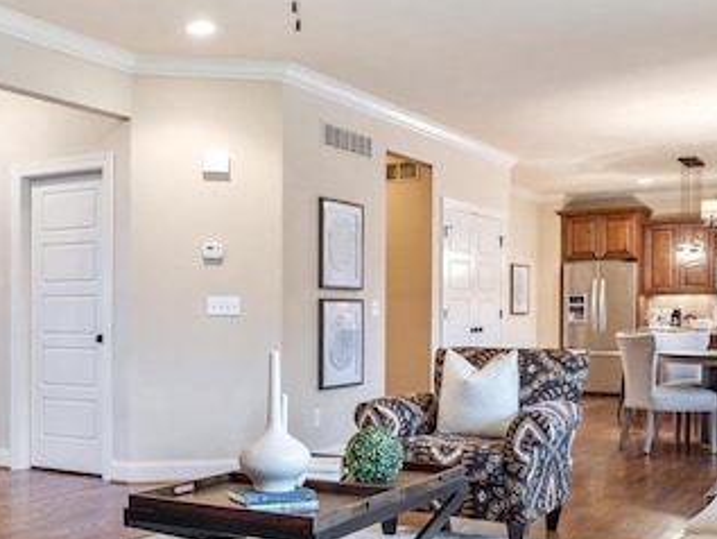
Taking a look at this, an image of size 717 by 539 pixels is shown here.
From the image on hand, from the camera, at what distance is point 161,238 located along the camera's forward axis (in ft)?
18.2

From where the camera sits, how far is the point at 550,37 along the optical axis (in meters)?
5.50

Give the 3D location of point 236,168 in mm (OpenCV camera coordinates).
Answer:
(-781, -639, 5715)

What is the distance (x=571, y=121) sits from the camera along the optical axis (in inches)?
309

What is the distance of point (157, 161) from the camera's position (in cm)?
558

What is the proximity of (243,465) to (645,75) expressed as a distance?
4752 millimetres

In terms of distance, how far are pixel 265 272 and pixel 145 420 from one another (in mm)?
1201

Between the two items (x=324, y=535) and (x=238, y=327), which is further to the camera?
(x=238, y=327)

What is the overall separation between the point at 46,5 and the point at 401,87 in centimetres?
274

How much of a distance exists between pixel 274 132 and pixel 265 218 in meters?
0.56

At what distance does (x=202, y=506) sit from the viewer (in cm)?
255

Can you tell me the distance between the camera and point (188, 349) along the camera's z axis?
5573 mm

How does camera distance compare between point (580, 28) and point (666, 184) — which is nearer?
point (580, 28)

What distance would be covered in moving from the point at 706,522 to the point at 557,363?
202 cm

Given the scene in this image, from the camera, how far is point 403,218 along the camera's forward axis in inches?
325

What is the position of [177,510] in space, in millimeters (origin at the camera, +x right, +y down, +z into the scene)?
(-530, 709, 2573)

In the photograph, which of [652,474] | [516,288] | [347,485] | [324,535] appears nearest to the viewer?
[324,535]

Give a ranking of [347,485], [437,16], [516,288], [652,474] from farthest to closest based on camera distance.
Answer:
1. [516,288]
2. [652,474]
3. [437,16]
4. [347,485]

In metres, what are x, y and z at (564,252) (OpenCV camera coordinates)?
(2.59, -0.20, 12.08)

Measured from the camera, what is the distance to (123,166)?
5570 millimetres

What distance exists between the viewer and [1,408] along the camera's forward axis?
5.86 meters

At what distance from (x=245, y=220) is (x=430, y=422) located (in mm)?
1940

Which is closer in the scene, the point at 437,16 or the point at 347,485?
the point at 347,485
